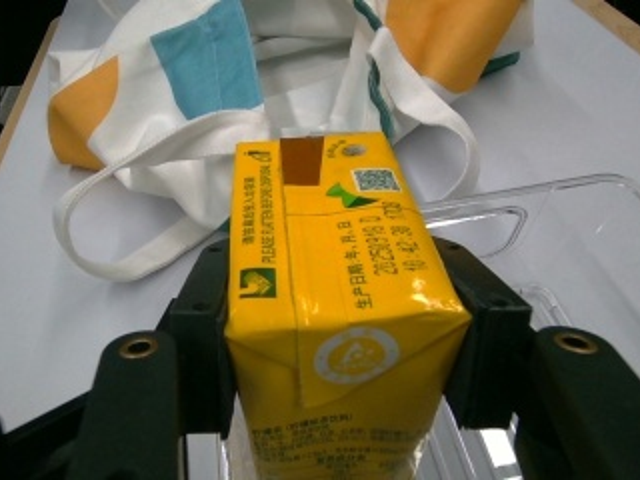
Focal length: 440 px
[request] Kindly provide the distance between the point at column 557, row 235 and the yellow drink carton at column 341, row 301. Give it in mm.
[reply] 233 millimeters.
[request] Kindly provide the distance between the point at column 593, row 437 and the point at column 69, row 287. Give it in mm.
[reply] 252 millimeters.
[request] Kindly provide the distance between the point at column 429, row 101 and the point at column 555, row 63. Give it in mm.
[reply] 204 millimeters.
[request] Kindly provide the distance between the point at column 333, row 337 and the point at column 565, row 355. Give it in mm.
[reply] 33 millimeters.
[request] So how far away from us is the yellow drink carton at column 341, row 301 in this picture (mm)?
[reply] 66 millimeters.
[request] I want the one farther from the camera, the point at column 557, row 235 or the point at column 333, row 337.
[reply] The point at column 557, row 235.
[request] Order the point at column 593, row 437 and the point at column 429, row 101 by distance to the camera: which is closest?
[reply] The point at column 593, row 437.
